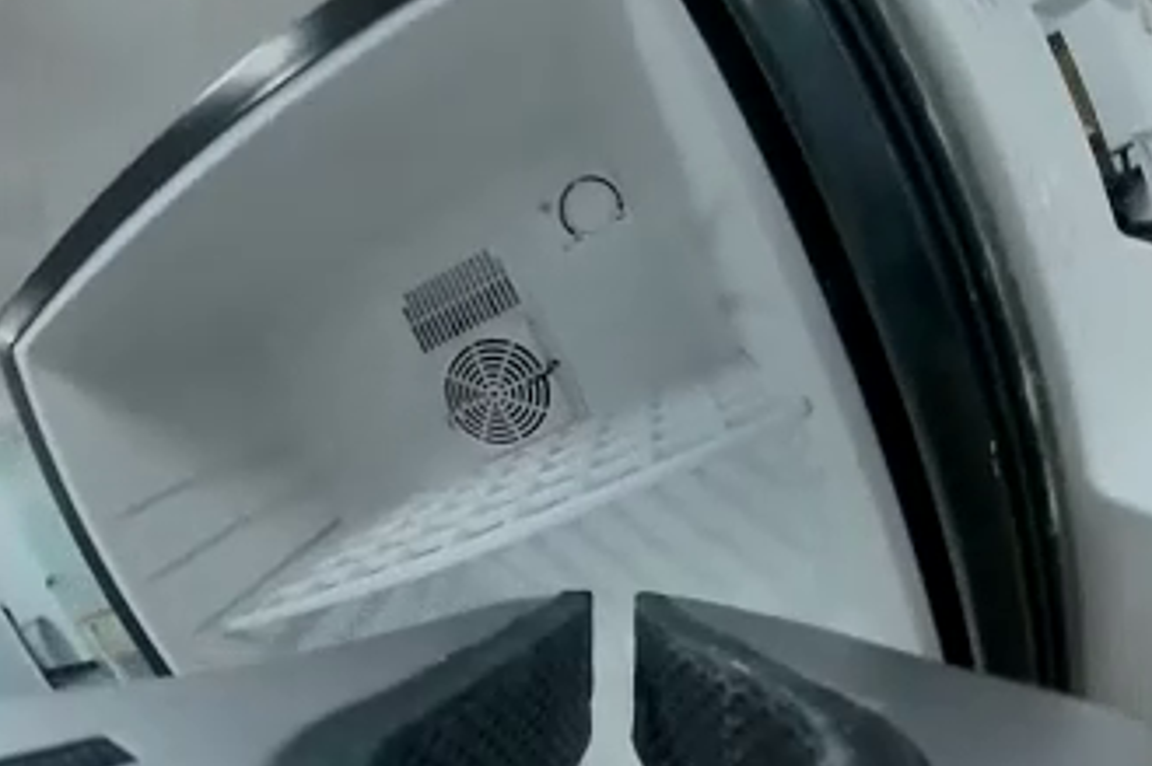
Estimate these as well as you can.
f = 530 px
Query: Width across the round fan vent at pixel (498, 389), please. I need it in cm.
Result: Roughly 8.1 cm.
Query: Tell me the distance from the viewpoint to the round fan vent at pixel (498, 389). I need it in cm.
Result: Estimated at 38.0 cm.
